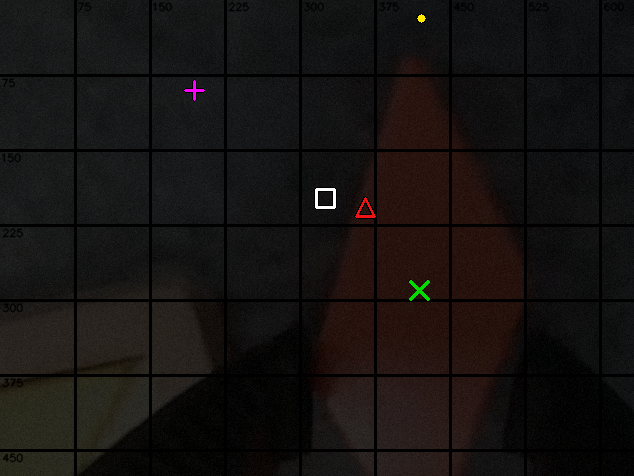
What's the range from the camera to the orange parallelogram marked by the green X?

approximately 110 mm

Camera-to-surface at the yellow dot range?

approximately 106 mm

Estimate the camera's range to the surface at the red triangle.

approximately 109 mm

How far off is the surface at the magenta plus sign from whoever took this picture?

approximately 115 mm

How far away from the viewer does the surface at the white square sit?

approximately 116 mm

